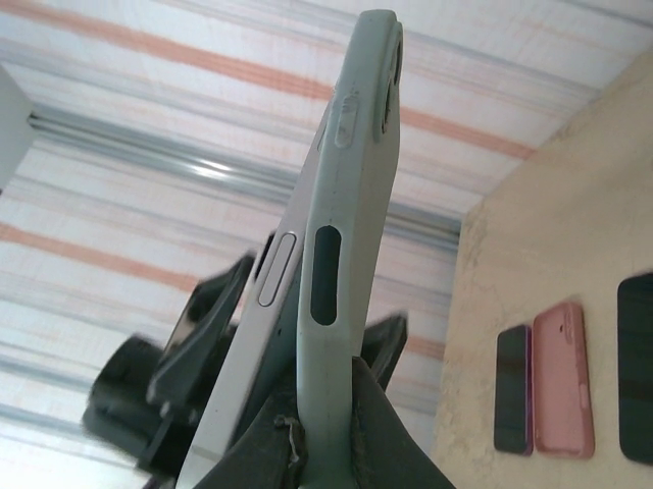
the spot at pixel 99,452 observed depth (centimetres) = 68.4
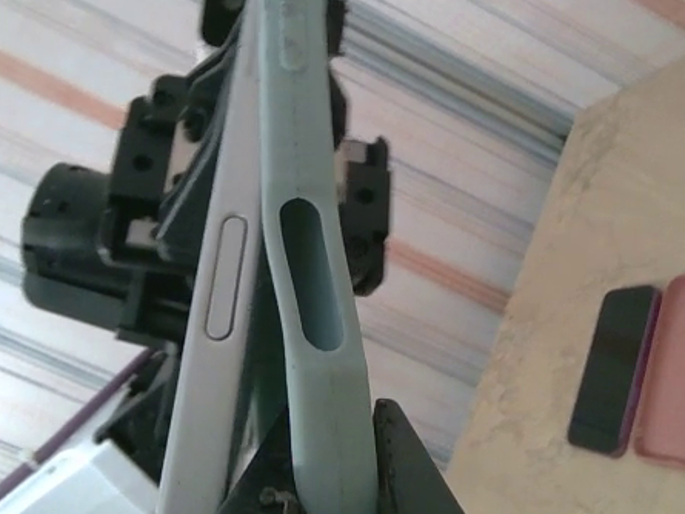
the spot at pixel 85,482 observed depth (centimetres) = 29.9
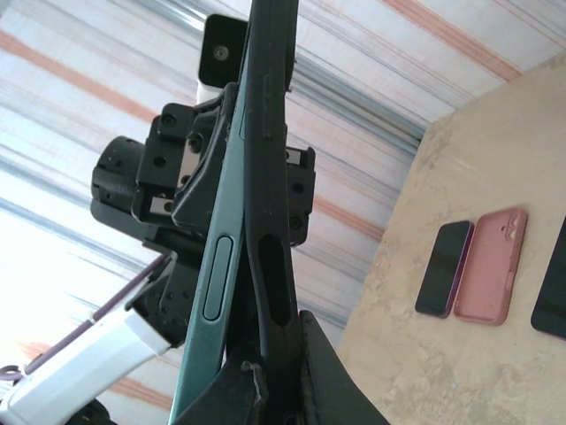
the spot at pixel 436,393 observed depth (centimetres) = 42.5
